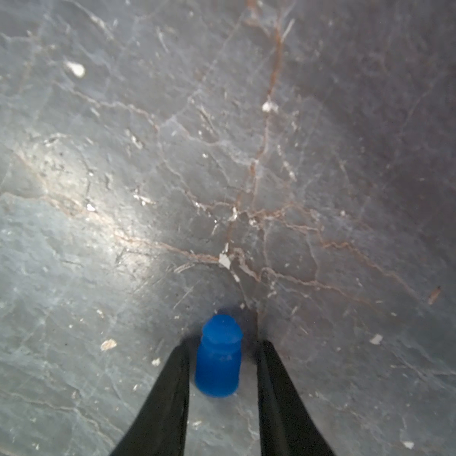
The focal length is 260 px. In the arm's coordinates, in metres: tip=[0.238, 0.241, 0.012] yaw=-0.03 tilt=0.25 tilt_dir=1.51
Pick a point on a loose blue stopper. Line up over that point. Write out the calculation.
Loose blue stopper: at (217, 362)
Going straight down, the gripper lands at: (221, 366)
Error right in the image ≈ -0.001 m
Error up in the image ≈ 0.006 m
Image right, in the arm's axes = (cos(yaw), sin(yaw)) = (cos(-0.03), sin(-0.03)) = (1.000, -0.030)
Image up, in the arm's axes = (-sin(yaw), cos(yaw)) = (0.030, 1.000)
Move = error right · image right + error up · image up = -0.001 · (1.000, -0.030) + 0.006 · (0.030, 1.000) = (-0.001, 0.006) m
New position = tip + move = (0.238, 0.241) + (-0.001, 0.006) = (0.237, 0.247) m
Distance to move = √((-0.001)² + 0.006²) = 0.006 m
Lined up before the move (within 0.02 m)? 0.006 < 0.02, so yes
